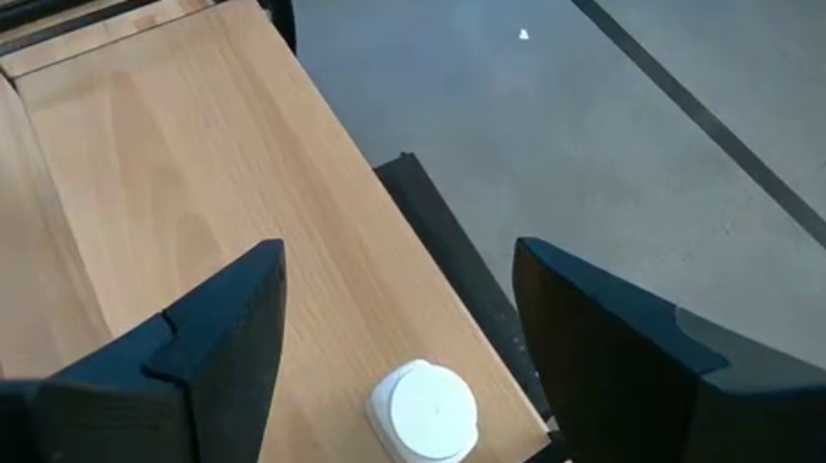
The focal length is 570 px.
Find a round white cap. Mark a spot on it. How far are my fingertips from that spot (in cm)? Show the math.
Where the fingertips would meet: pixel (410, 259), depth ≈ 10.9 cm
Round white cap: pixel (432, 397), depth ≈ 25.0 cm
Ahead = object depth − fingertip depth = 25.0 − 10.9 = 14.1 cm
Right of the fingertips ≈ 2.4 cm
Down from the fingertips ≈ 8.5 cm
Total distance = √(ahead² + right² + down²) = √(14.1² + 2.4² + 8.5²) = 16.6 cm
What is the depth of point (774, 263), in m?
1.475
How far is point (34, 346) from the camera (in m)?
0.472
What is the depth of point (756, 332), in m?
1.379
